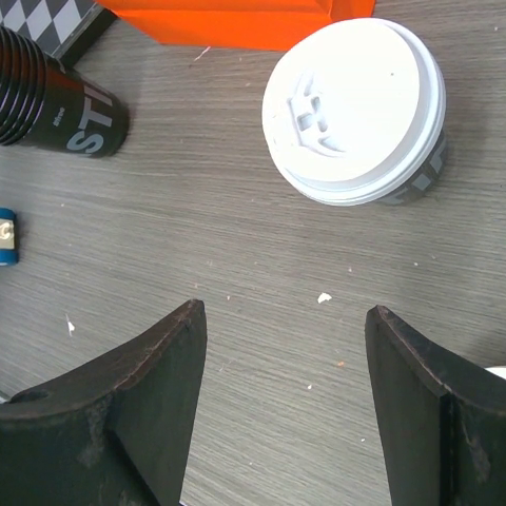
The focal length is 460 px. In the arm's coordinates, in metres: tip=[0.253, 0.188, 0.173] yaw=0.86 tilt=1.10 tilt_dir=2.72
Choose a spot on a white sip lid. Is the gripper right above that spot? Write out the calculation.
White sip lid: pixel (353, 102)
Spot straight below the gripper: (415, 320)
Error right in the image ≈ 0.004 m
Error up in the image ≈ 0.098 m
Image right, in the arm's axes = (cos(yaw), sin(yaw)) = (cos(0.86), sin(0.86)) = (0.652, 0.758)
Image up, in the arm's axes = (-sin(yaw), cos(yaw)) = (-0.758, 0.652)
Move = error right × image right + error up × image up = 0.004 × (0.652, 0.758) + 0.098 × (-0.758, 0.652) = (-0.072, 0.067) m
Goal = tip + move = (0.253, 0.188) + (-0.072, 0.067) = (0.181, 0.255) m
Length of the move = √((-0.072)² + 0.067²) = 0.098 m
Lined up (within 0.02 m)? 0.098 ≥ 0.02, so no
